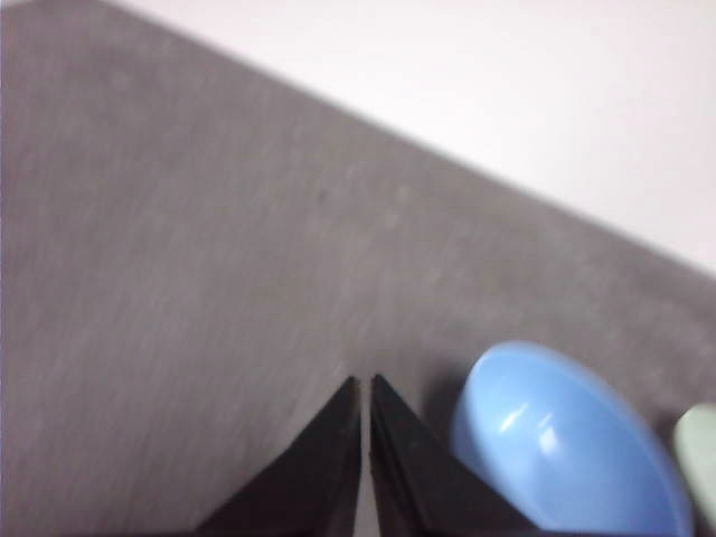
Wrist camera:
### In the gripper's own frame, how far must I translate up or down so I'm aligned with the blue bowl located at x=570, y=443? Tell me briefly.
You'd move 15.5 centimetres down.

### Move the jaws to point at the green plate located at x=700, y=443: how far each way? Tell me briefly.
Slide 28.3 centimetres right and 21.9 centimetres down.

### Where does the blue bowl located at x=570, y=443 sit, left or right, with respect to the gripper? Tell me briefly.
My answer: right.

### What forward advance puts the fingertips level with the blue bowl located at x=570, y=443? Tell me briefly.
17.0 centimetres or so.

